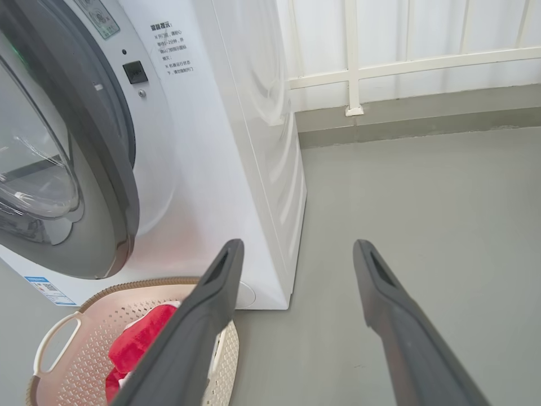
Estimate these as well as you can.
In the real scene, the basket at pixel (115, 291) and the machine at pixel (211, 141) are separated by 366 millimetres, point to point.
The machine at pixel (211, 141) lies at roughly 320 millimetres from the camera.
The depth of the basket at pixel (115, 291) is 511 millimetres.
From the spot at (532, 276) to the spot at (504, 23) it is 902 millimetres.
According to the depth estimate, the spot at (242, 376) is 451 millimetres from the camera.
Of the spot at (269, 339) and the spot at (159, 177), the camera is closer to the spot at (159, 177).
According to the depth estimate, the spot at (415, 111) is 998 millimetres from the camera.
